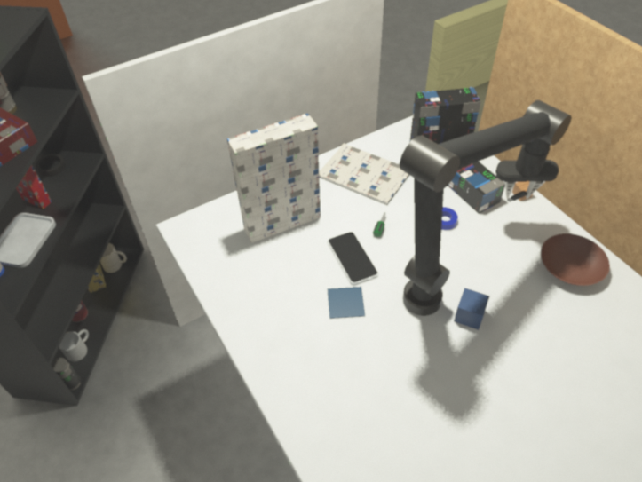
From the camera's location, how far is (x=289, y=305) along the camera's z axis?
52.20 inches

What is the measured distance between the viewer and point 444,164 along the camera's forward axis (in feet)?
2.99

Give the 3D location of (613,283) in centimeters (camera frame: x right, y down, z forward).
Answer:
(66.7, 9.7, 134.5)

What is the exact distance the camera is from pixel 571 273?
1.36 metres

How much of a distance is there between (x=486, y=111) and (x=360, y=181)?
0.64 meters

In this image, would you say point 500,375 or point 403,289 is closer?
point 500,375

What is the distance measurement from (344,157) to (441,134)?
0.27 metres

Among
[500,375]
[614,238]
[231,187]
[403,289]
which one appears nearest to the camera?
[500,375]

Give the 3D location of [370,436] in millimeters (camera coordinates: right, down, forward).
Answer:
(95, 375, 1128)

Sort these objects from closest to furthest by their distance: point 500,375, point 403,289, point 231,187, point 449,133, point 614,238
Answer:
point 500,375 < point 403,289 < point 449,133 < point 614,238 < point 231,187

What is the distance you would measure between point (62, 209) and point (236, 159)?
1023 mm

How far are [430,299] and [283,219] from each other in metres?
0.41

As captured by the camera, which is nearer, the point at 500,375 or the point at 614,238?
the point at 500,375

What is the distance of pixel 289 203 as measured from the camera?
1408 millimetres

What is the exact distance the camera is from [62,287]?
83.31 inches

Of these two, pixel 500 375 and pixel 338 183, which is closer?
pixel 500 375

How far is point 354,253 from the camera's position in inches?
55.47

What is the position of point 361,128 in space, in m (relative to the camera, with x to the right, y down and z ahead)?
(0.149, -0.412, 2.134)

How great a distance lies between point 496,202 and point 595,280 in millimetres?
309

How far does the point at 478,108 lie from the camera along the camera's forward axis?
150.1 centimetres

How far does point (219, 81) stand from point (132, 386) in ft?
3.93

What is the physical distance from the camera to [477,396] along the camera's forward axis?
117.6cm

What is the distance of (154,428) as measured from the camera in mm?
2074
